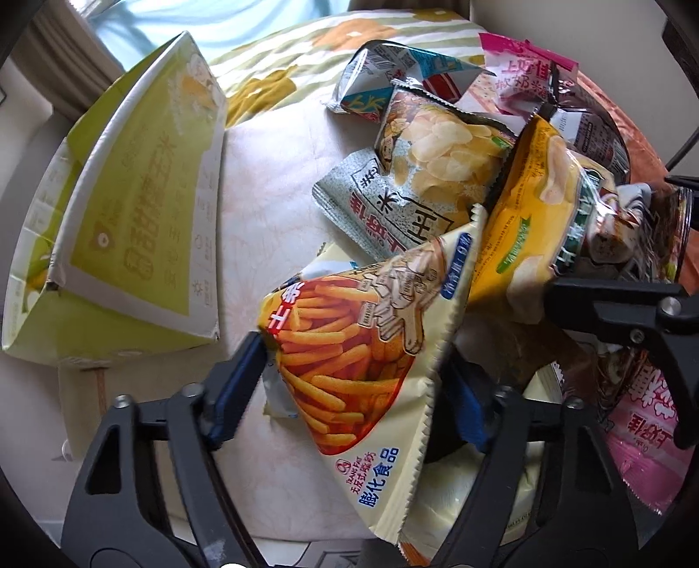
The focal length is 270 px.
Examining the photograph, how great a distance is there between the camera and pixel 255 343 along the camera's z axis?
0.309ft

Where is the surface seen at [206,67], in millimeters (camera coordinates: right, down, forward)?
(-155, -217, 198)

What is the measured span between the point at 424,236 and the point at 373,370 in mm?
74

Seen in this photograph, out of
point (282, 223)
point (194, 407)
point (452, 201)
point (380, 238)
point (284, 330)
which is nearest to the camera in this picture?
point (194, 407)

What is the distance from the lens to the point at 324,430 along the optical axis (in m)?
0.077

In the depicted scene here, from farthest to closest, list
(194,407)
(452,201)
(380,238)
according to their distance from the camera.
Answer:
(380,238) → (452,201) → (194,407)

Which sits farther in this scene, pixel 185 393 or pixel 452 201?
pixel 452 201

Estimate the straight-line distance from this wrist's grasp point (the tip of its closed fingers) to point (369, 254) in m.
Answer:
0.054

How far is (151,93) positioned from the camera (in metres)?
0.110

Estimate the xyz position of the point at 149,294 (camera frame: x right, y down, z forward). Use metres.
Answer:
(-0.098, 0.013, 0.105)

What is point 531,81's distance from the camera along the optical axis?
14.4cm

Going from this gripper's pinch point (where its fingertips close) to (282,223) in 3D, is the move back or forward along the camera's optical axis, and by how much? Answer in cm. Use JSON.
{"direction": "forward", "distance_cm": 6.1}

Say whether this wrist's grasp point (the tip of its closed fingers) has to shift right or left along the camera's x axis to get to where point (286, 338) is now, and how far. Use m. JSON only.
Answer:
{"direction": "left", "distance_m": 0.021}

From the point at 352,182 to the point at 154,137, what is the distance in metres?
0.129

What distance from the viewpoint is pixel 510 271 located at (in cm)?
8.9

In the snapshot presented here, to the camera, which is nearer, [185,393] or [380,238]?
[185,393]

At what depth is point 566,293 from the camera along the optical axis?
63mm

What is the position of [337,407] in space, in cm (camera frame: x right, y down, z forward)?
(-0.4, 4.3, 7.6)

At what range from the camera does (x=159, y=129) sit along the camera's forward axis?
4.86 inches

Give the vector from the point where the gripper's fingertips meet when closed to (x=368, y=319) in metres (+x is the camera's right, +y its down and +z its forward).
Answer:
(0.006, -0.019, -0.051)

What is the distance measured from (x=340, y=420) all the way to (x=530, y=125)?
154 millimetres

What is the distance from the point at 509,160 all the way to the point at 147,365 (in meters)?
0.289

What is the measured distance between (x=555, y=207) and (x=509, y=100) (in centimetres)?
16.2

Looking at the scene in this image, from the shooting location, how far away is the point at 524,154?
0.101 metres

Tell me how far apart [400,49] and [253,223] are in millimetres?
176

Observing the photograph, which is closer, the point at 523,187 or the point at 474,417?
the point at 474,417

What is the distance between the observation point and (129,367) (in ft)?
0.553
